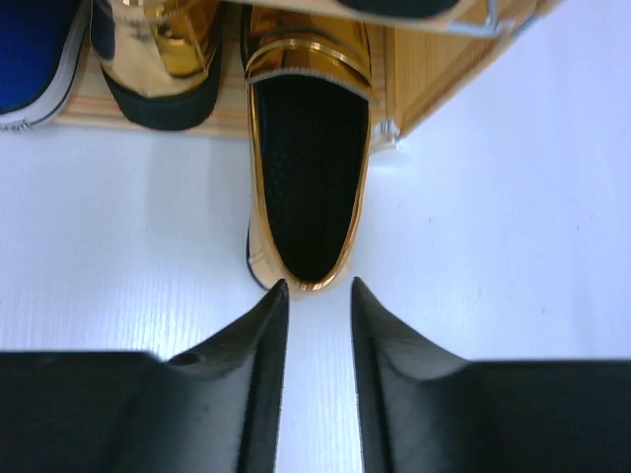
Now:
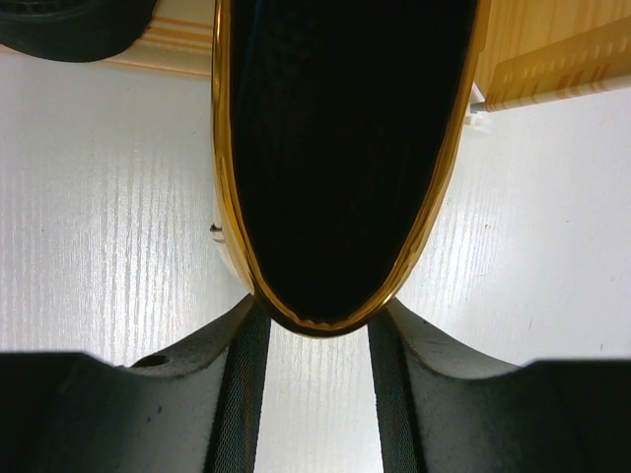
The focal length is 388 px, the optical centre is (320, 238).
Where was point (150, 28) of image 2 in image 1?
[213, 113]
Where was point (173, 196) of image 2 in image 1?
[222, 207]
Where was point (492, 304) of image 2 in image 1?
[445, 277]
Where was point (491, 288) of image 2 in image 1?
[442, 265]
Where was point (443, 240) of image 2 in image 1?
[400, 232]
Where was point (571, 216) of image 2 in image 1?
[490, 213]
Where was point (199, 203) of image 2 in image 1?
[238, 211]
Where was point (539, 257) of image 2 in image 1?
[473, 243]
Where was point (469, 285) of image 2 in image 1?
[425, 263]
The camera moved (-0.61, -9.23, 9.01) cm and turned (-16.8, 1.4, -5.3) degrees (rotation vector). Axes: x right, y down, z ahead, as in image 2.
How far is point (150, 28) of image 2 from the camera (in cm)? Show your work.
Match in image 1: (213, 113)
Lens distortion: small
With the camera's turn undone = (213, 113) rotated by (16.8, -1.4, 5.3) degrees = (204, -44)
Disparity in y = -44 - 28 = -72 px
Pixels from centre = -44 - 238 = -282 px
Depth = (focal length × move down - pixels from centre × move ahead) / disparity = (388 × (-9.23) - (-282) × 9.01) / (-72) = (-3581.24 - (-2540.82)) / (-72) = -1040.42 / (-72) = 14.5 cm
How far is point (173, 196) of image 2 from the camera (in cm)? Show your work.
Match in image 1: (222, 207)
Lens distortion: small
With the camera's turn undone = (222, 207) rotated by (16.8, -1.4, 5.3) degrees = (213, 75)
Disparity in y = 75 - 196 = -121 px
Pixels from centre = 75 - 238 = -163 px
Depth = (focal length × move down - pixels from centre × move ahead) / disparity = (388 × (-9.23) - (-163) × 9.01) / (-121) = (-3581.24 - (-1468.63)) / (-121) = -2112.61 / (-121) = 17.5 cm
